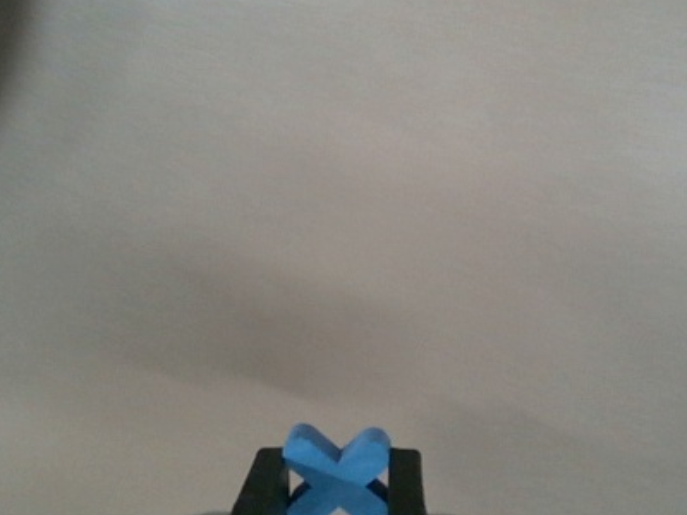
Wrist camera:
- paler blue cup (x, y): Not found
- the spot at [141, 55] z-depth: 8 inches
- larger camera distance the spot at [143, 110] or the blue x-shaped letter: The spot at [143, 110]
